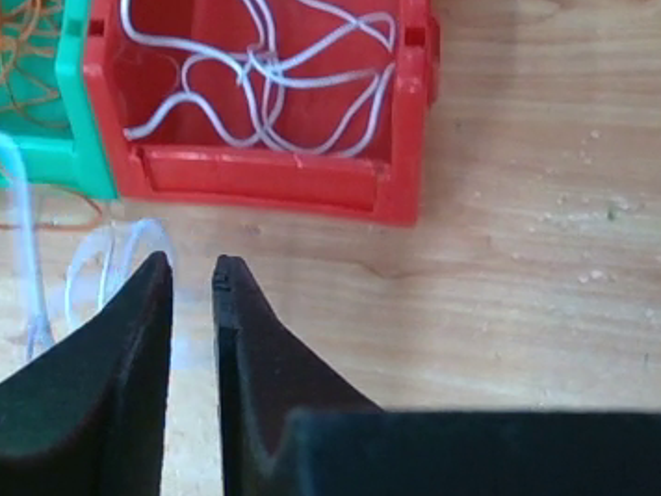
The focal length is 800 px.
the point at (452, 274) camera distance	0.326 m
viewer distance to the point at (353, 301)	0.332 m
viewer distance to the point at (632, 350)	0.314 m
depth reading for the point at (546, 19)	0.328 m
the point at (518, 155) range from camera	0.326 m
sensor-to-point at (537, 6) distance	0.329 m
